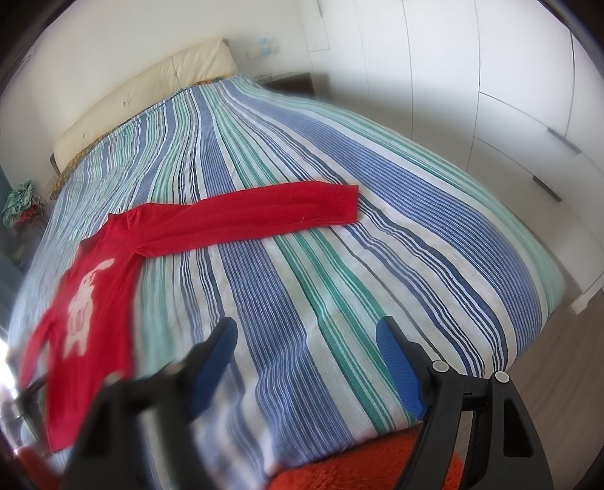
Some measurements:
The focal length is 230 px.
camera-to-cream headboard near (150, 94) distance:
104 centimetres
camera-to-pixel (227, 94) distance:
105 centimetres
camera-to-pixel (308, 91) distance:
139 centimetres
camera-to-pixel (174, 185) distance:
43 centimetres
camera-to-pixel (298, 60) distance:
145 centimetres
